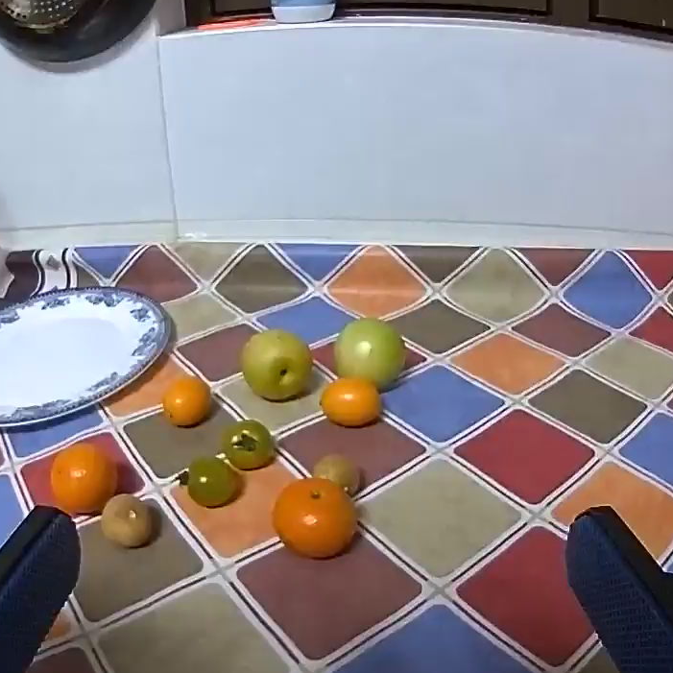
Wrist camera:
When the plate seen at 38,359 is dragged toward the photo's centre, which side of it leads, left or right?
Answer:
Right.
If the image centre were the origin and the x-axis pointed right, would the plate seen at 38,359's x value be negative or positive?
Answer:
Negative.
